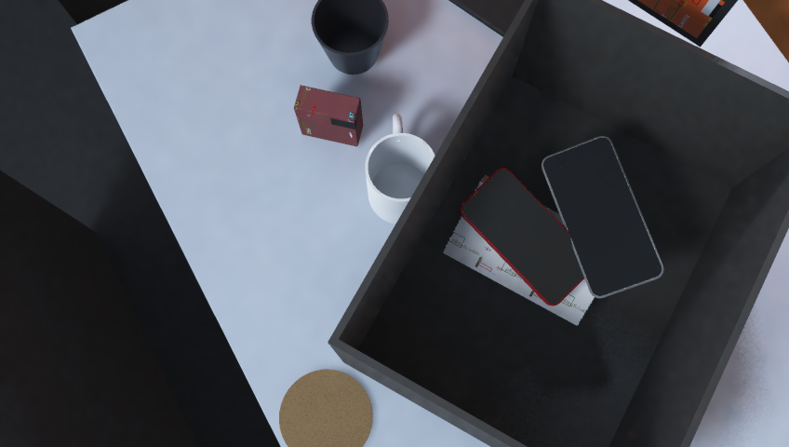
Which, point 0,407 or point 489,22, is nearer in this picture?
point 0,407

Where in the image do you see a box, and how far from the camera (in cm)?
(328, 115), 87.5 cm

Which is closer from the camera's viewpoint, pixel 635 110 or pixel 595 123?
pixel 635 110

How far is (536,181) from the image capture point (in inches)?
37.00

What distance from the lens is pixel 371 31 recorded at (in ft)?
3.190

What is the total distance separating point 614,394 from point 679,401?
0.165m

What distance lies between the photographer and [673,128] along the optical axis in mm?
887

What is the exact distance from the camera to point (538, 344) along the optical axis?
894mm

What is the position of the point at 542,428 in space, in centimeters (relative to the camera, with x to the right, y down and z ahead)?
(16.0, 22.1, 87.2)

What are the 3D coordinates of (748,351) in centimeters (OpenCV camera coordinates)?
(39.2, 14.2, 89.5)

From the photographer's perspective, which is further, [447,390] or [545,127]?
[545,127]

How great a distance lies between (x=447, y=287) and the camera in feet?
2.984

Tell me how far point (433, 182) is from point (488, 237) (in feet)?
0.375

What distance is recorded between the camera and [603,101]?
914 millimetres

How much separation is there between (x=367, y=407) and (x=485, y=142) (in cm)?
33.4

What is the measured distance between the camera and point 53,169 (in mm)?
1645

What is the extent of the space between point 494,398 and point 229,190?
1.256ft

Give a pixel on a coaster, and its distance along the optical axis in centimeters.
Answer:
(326, 412), 87.5 centimeters

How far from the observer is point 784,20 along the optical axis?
3.392ft
